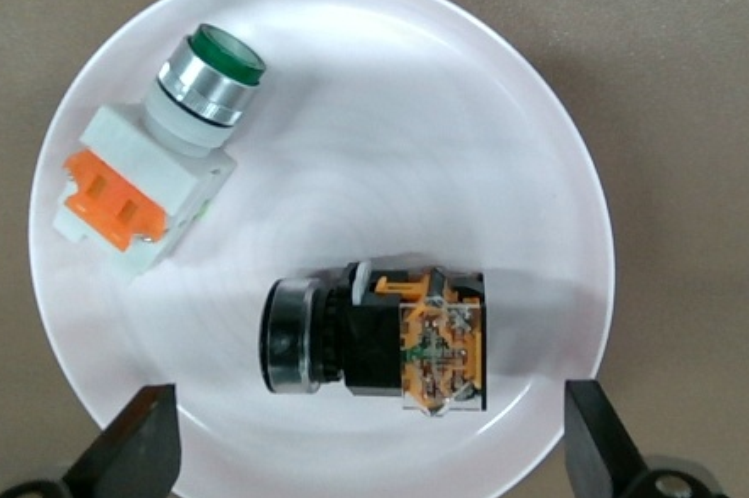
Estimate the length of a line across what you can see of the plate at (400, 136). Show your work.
Real size ≈ 18.4 cm
Edge pixels: (96, 52), (550, 449)
Size in pixels = √((550 - 96)² + (449 - 52)²) = 603 px
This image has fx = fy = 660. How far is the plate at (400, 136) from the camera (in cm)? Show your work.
Depth = focal length · real size / size in pixels = 660 · 18.4 / 603 = 20.1 cm
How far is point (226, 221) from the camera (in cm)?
22.1
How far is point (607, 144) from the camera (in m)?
0.202
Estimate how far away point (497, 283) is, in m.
0.211
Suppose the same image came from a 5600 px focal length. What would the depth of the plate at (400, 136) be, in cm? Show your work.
Depth = focal length · real size / size in pixels = 5600 · 18.4 / 603 = 170.9 cm
